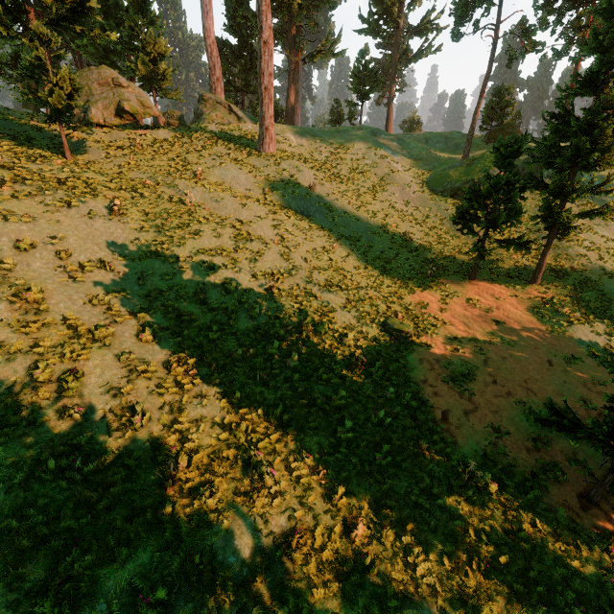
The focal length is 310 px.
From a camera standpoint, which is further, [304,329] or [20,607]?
[304,329]

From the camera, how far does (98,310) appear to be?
10383 mm

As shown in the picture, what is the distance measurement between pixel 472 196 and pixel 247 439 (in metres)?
18.1

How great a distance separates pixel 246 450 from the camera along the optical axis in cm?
828

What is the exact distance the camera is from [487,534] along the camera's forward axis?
7.76m

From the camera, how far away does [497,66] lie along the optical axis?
78.1 meters

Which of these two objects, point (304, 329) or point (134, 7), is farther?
point (134, 7)

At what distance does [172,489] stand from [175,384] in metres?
3.12

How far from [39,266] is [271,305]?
335 inches

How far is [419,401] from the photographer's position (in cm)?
1218

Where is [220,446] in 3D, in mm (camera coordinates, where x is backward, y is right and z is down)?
(-8242, -2331, 3748)

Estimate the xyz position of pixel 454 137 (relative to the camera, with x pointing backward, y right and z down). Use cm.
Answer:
(-4122, 1977, -2273)

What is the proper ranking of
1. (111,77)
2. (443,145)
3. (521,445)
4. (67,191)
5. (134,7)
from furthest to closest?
1. (443,145)
2. (134,7)
3. (111,77)
4. (67,191)
5. (521,445)

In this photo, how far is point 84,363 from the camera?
840 centimetres

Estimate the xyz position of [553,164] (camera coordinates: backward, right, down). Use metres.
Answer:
(-17.39, 13.94, -8.07)

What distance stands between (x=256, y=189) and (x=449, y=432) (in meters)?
19.6

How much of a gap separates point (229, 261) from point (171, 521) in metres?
11.0

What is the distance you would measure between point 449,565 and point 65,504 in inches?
326

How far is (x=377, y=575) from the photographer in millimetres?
6594

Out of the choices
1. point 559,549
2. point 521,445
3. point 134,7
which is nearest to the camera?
point 559,549

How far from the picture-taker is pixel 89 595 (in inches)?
196

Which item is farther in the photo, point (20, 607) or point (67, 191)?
point (67, 191)

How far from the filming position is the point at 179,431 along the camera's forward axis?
26.7ft
